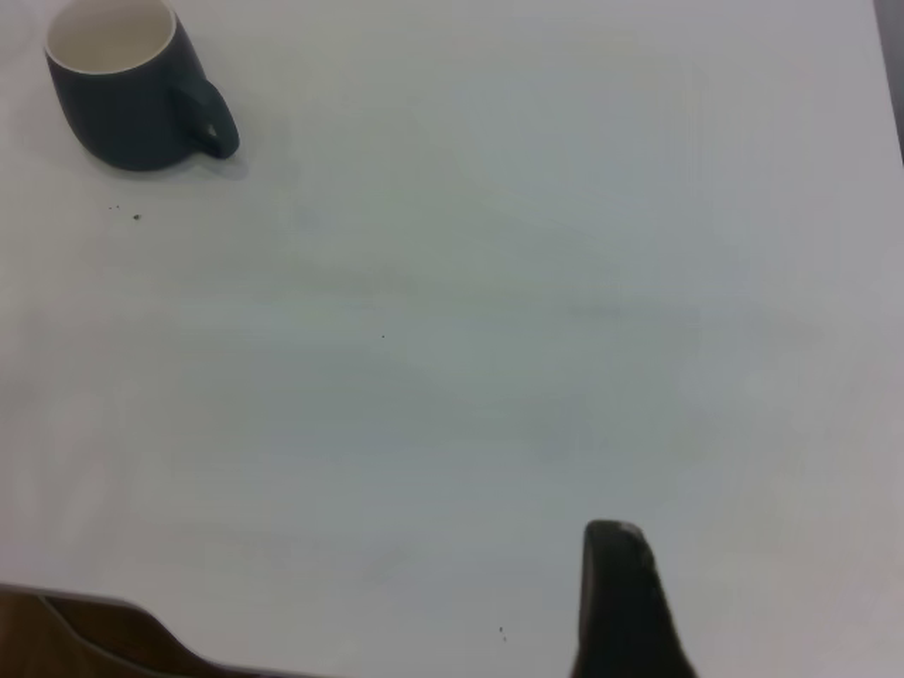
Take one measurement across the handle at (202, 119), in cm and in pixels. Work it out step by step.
Real span ≈ 3.0 cm
Opposite edges: (185, 127), (227, 108)
Span in pixels = √((227 − 185)² + (127 − 108)²) = 46 px
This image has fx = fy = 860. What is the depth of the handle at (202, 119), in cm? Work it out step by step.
Distance = focal length × real span ÷ span in pixels = 860 × 3.0 ÷ 46 = 56.1 cm
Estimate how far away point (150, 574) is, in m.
0.455
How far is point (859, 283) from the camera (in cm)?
54.9
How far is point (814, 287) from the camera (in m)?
0.548
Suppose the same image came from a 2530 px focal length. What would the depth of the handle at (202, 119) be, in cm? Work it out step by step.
Distance = focal length × real span ÷ span in pixels = 2530 × 3.0 ÷ 46 = 165.0 cm
